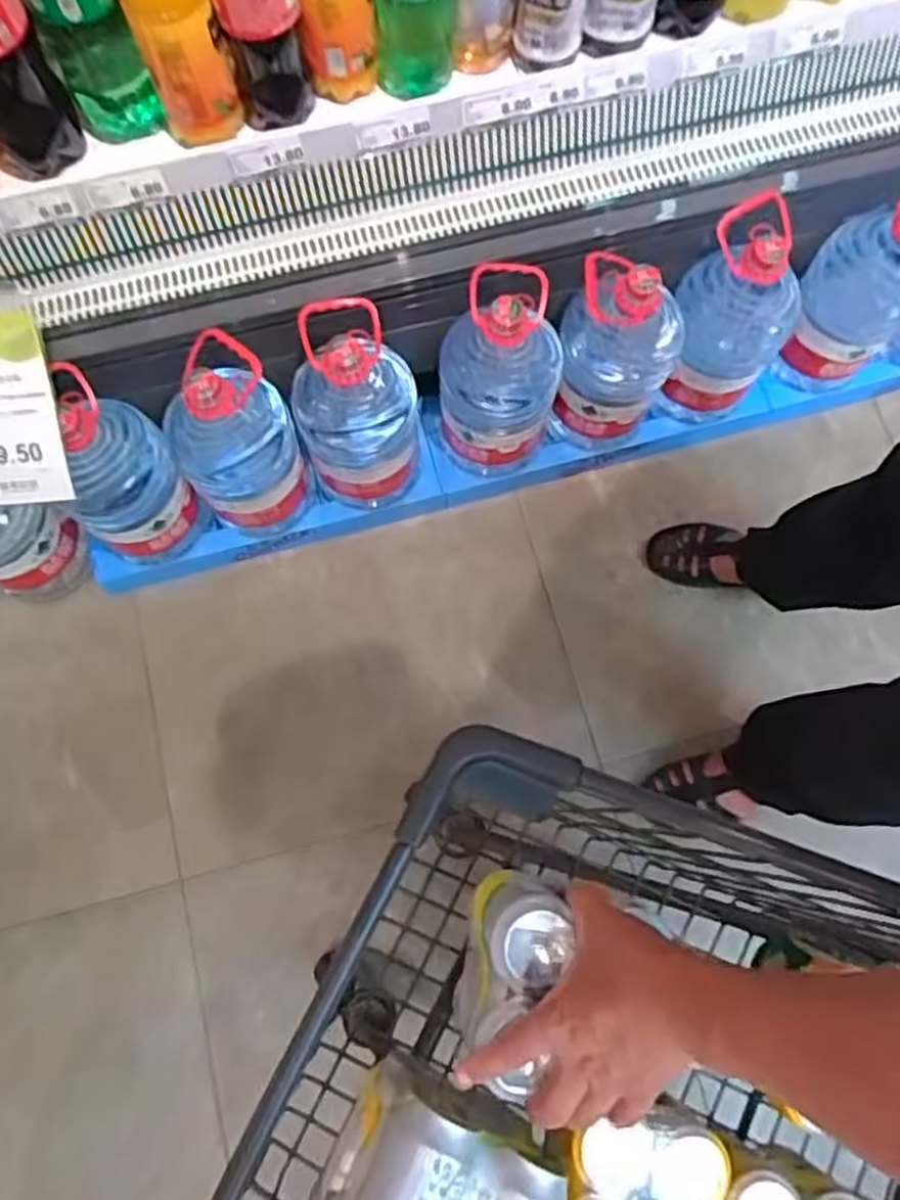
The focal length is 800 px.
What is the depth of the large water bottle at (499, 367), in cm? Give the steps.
Endpoints: (499, 261), (499, 473)
True span: about 27.4 cm
Span in the image = 473 - 261 = 212 px
Depth = focal length * true span / span in the image = 800 * 27.4 / 212 = 103.4 cm
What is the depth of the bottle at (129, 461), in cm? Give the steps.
Endpoints: (55, 360), (165, 557)
True span: about 28.2 cm
Span in the image = sqrt((165 - 55)^2 + (557 - 360)^2) = 226 px
Depth = focal length * true span / span in the image = 800 * 28.2 / 226 = 99.8 cm
